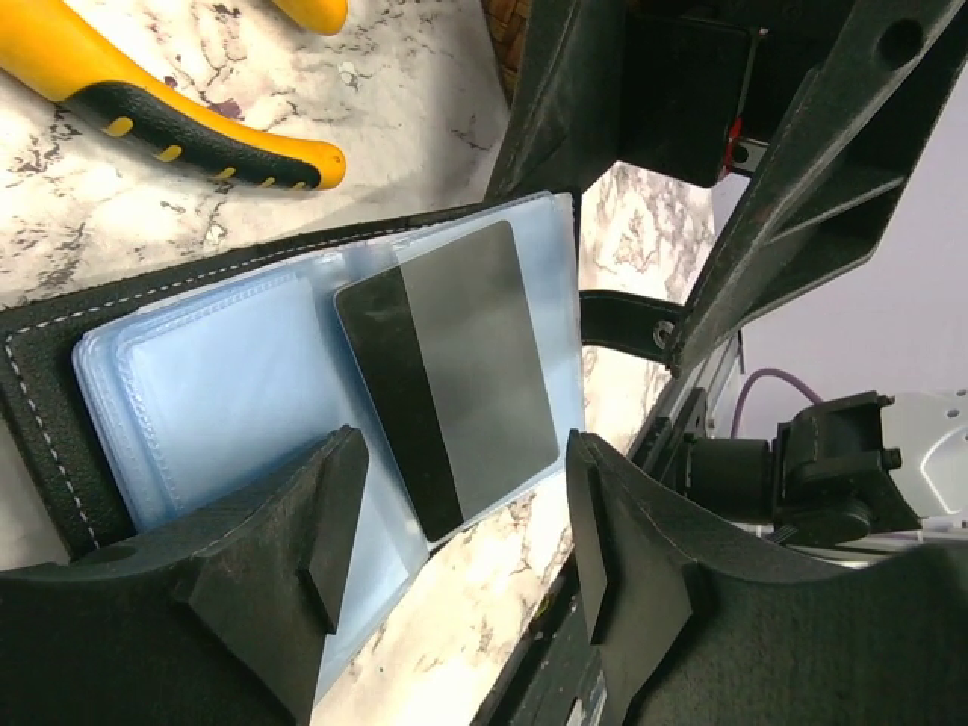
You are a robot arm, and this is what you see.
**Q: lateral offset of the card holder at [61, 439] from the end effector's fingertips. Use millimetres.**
It's 62 millimetres left.

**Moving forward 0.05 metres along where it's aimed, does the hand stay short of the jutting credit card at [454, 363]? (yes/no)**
no

